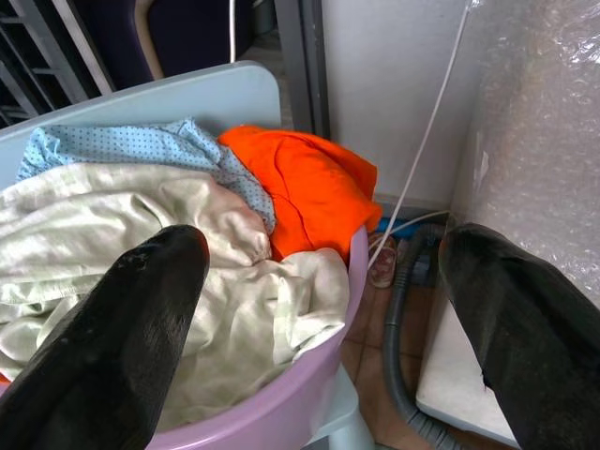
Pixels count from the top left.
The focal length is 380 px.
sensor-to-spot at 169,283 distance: 77mm
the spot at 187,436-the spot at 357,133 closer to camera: the spot at 187,436
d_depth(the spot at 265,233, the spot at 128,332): 315mm
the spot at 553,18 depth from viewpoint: 212mm
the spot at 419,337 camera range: 858mm
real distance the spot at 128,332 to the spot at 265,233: 315mm
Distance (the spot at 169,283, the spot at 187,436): 187mm
